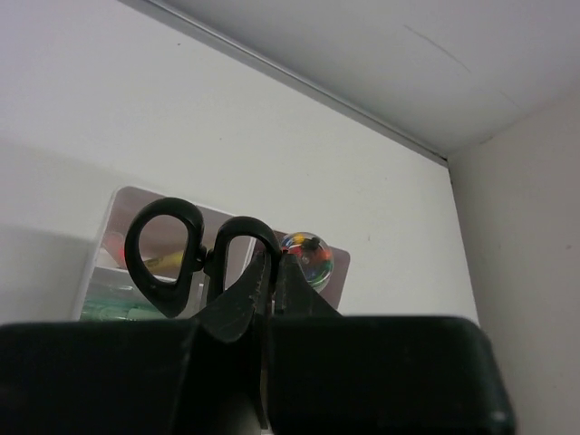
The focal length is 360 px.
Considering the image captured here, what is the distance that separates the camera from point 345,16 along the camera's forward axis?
1.688ft

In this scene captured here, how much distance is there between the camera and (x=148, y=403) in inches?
1.14

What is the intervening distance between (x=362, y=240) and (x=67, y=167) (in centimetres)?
38.1

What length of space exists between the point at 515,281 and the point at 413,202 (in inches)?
10.08

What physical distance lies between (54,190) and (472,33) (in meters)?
0.602

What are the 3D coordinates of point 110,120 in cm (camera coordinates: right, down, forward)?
(-18.8, -10.0, 36.1)

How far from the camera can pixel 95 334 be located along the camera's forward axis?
33mm

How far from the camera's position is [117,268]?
0.215 m

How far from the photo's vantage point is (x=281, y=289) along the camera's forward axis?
102 millimetres

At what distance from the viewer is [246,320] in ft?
0.261

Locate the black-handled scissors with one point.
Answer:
[156, 272]

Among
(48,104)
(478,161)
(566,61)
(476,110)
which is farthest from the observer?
(478,161)

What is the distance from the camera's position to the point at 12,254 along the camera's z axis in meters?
0.278

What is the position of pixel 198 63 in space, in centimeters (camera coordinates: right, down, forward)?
(-12.2, -19.8, 45.4)

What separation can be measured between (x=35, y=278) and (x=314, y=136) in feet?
1.291

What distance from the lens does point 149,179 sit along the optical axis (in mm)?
365

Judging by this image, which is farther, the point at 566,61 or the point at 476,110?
the point at 476,110

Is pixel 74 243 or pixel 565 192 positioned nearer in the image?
pixel 74 243
